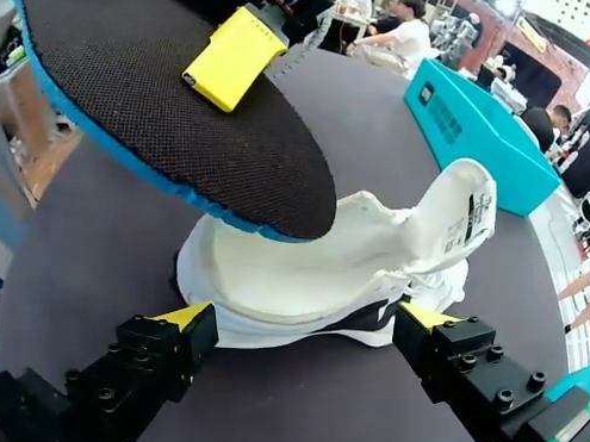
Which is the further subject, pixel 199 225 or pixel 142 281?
pixel 142 281

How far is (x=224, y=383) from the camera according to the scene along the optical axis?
17.5cm

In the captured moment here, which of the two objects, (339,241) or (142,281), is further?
(142,281)

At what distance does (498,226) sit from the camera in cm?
37.1

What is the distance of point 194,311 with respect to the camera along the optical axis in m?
0.10

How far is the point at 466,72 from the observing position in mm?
3159

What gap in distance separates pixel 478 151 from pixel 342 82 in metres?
0.37

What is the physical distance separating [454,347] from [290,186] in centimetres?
7.5

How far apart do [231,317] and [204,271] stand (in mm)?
34

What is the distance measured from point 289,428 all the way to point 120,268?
217mm

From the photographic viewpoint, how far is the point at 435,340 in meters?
0.07

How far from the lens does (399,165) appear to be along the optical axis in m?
0.39

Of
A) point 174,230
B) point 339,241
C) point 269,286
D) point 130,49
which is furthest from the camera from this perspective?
point 174,230

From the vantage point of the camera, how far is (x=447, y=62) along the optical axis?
3086 millimetres

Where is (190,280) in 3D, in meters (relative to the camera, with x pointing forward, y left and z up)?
(0.129, 0.059, -0.033)

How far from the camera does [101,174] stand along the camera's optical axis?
0.26 meters

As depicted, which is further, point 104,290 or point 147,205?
point 147,205

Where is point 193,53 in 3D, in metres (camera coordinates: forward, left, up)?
(0.067, 0.036, 0.057)

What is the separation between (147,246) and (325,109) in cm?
38.7

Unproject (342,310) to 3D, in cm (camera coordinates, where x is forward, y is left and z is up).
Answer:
(13.6, -2.7, -5.2)

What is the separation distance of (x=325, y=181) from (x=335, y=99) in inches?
17.84

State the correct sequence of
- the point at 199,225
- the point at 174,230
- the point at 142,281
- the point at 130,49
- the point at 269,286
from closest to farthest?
the point at 130,49
the point at 199,225
the point at 269,286
the point at 142,281
the point at 174,230

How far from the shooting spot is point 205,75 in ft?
0.21
